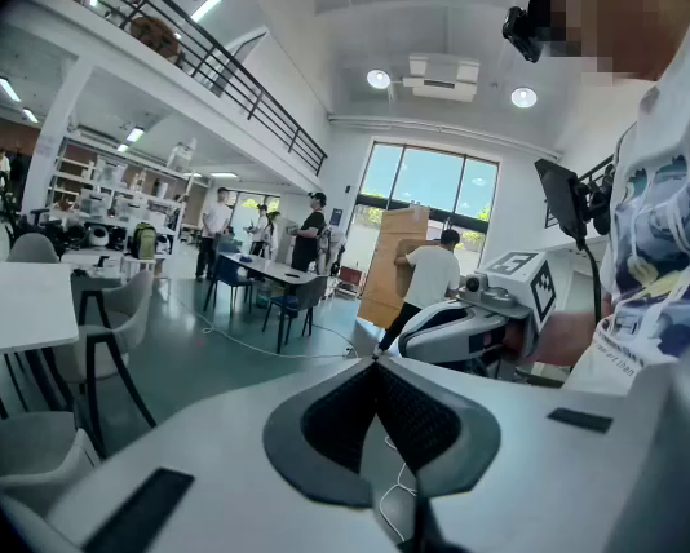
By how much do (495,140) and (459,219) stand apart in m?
2.299

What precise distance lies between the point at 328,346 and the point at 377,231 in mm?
3593

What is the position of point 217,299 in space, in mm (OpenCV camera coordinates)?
(-1865, 344, 2663)

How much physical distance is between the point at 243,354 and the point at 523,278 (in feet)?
6.841

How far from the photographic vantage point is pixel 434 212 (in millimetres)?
4491

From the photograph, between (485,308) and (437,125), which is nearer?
(485,308)

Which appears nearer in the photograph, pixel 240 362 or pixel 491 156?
pixel 240 362

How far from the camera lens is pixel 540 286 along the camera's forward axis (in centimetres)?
14.3

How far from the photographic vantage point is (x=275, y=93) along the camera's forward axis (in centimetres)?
307.3

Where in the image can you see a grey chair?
[115,310]

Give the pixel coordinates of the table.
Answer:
(5, 301)

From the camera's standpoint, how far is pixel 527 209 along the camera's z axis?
3.453m

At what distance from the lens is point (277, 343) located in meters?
2.113

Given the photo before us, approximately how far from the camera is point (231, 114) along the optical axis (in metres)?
2.373

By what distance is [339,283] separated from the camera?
5331mm

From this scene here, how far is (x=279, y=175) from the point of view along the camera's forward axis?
3908 millimetres

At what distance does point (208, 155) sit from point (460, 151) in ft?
20.844

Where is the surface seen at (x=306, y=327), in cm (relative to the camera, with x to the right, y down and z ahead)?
(-53.6, 71.2, 270.5)

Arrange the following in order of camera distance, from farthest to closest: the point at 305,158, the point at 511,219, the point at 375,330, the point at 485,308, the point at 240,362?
1. the point at 305,158
2. the point at 511,219
3. the point at 375,330
4. the point at 240,362
5. the point at 485,308
